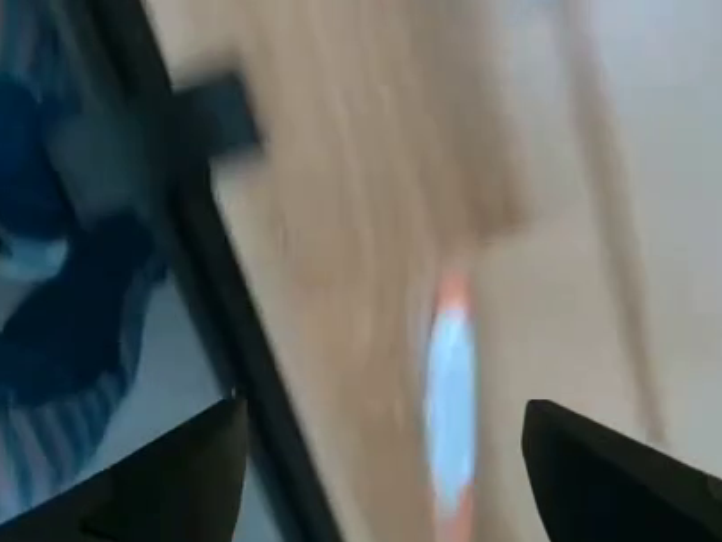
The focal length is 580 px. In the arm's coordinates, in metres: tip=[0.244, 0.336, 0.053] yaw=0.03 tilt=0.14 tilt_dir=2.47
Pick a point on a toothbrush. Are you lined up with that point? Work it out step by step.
Toothbrush: at (448, 394)
Spot straight below the gripper: (391, 329)
Error right in the picture ≈ 0.017 m
Error up in the picture ≈ -0.020 m
Picture right, in the arm's axes = (cos(yaw), sin(yaw)) = (cos(0.03), sin(0.03)) = (1.000, 0.030)
Picture up, in the arm's axes = (-sin(yaw), cos(yaw)) = (-0.030, 1.000)
Move = error right * picture right + error up * picture up = 0.017 * (1.000, 0.030) + (-0.020) * (-0.030, 1.000) = (0.018, -0.019) m
New position = tip + move = (0.244, 0.336) + (0.018, -0.019) = (0.262, 0.317) m
Length of the move = sqrt(0.018^2 + (-0.019)^2) = 0.026 m
Lined up (within 0.02 m)? 0.026 >= 0.02, so no
